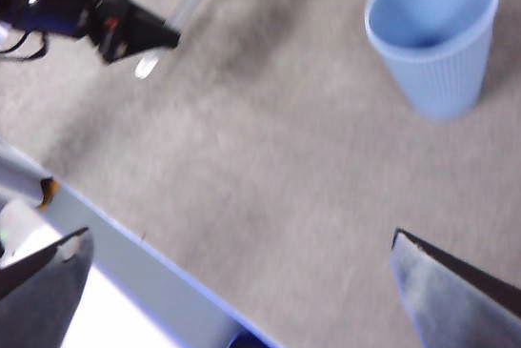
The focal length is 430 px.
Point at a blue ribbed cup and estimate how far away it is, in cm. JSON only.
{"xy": [432, 5], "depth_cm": 33.1}
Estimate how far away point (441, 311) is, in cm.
10.7
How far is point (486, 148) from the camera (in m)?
0.339
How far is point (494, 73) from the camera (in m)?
0.359
